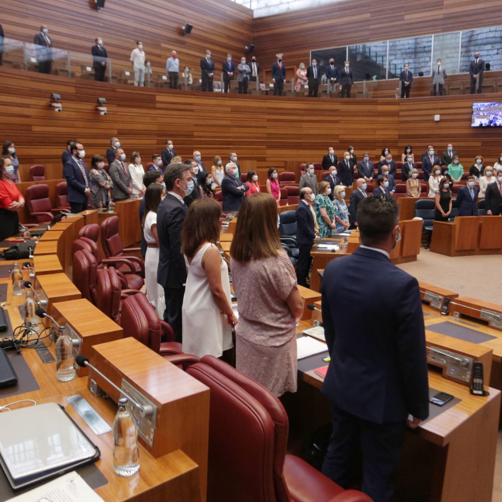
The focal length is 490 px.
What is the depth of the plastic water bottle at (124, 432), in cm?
127.0
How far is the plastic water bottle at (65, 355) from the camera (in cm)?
183.5
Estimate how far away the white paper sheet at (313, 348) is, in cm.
256.4
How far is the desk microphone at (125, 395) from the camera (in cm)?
172.5
